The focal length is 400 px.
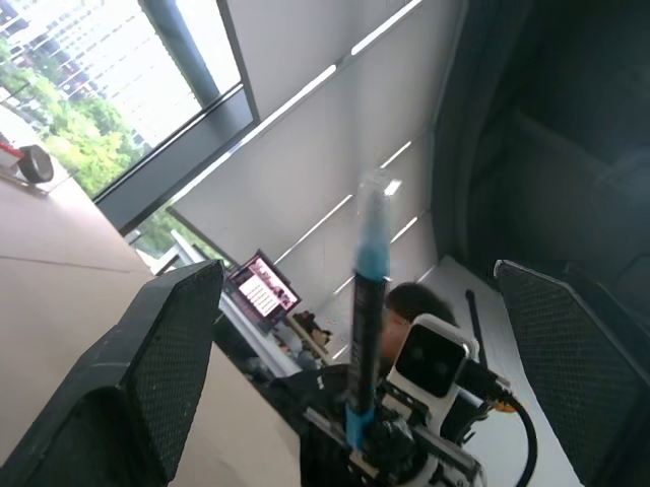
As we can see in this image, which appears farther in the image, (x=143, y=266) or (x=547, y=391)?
(x=143, y=266)

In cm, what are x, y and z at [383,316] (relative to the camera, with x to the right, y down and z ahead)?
(1.6, 1.9, 10.9)

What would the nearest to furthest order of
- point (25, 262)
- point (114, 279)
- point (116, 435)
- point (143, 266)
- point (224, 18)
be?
point (116, 435) < point (25, 262) < point (114, 279) < point (143, 266) < point (224, 18)

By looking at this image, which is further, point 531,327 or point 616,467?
point 531,327

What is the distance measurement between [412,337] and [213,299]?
0.20 meters

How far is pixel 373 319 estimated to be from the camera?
0.10 meters

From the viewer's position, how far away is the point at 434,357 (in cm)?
26.1

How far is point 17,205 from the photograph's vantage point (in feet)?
1.45

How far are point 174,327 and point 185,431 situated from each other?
0.071ft

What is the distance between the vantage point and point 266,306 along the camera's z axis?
1.74 metres

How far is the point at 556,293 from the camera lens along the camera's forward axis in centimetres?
7.7

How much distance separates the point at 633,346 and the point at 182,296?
7.8cm

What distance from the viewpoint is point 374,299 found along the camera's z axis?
0.09 m

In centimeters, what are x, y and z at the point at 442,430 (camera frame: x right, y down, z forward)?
(7.8, 12.3, 26.4)

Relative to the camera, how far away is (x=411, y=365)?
0.27 meters

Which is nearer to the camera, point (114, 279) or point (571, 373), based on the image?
point (571, 373)

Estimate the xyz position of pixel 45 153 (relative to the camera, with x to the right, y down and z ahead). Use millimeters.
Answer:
(-389, -129, 552)

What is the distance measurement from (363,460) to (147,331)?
0.18 meters

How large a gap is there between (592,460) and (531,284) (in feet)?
0.11

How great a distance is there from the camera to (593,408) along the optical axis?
0.220ft

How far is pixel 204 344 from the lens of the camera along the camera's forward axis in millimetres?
88

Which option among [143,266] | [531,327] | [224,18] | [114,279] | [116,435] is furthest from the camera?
[224,18]
